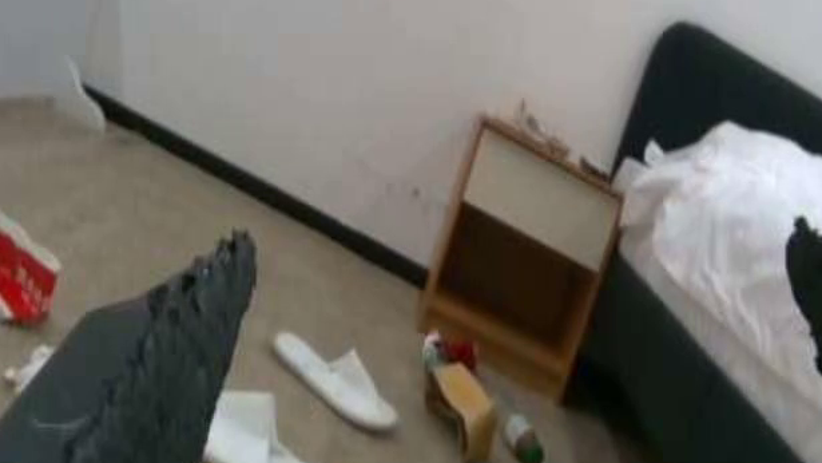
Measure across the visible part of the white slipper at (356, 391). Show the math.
True span ≈ 25.6 cm
Edges: (293, 334), (395, 426)
Span in the image = √((395 − 293)² + (426 − 334)²) = 137 px
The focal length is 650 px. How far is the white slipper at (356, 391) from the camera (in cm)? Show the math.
Distance = focal length × true span ÷ span in the image = 650 × 25.6 ÷ 137 = 121.5 cm
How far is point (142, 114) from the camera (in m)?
1.86
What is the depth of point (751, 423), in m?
0.88
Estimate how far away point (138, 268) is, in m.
1.22
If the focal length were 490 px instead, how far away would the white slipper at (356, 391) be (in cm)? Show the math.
Distance = focal length × true span ÷ span in the image = 490 × 25.6 ÷ 137 = 91.6 cm
